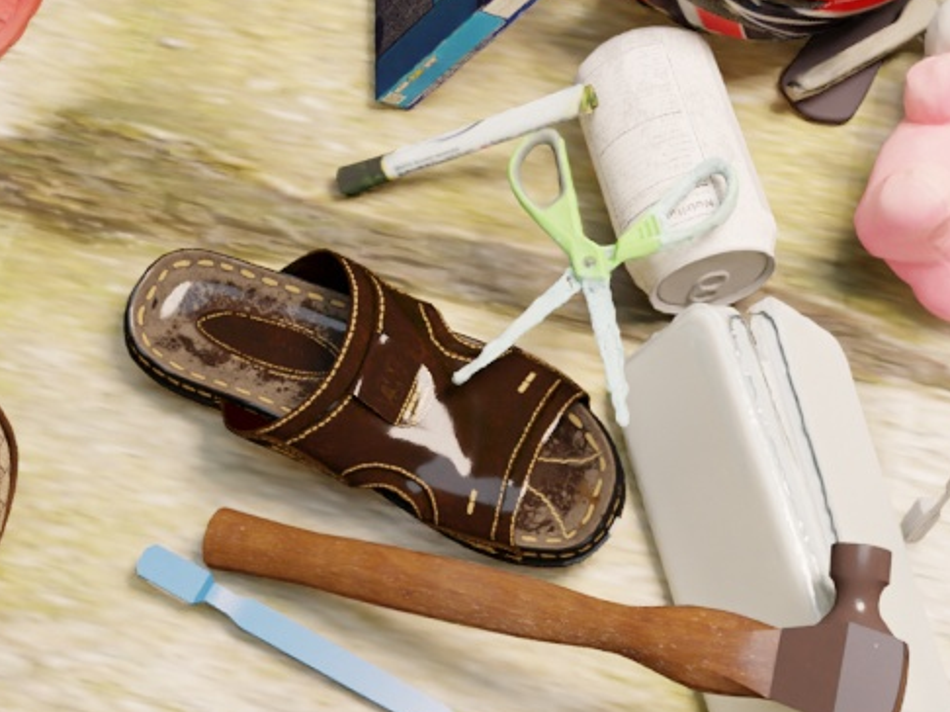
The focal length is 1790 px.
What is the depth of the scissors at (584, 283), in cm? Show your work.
Edges: (695, 168), (625, 426)
Physical size across the line of sight ≈ 12.7 cm
Size in pixels = √((695 − 625)² + (426 − 168)²) = 267 px
Depth = focal length × physical size ÷ size in pixels = 1790 × 12.7 ÷ 267 = 85.1 cm
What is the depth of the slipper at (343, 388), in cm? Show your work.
Edges: (144, 271), (621, 512)
Physical size across the line of sight ≈ 25.7 cm
Size in pixels = √((621 − 144)² + (512 − 271)²) = 534 px
Depth = focal length × physical size ÷ size in pixels = 1790 × 25.7 ÷ 534 = 86.1 cm
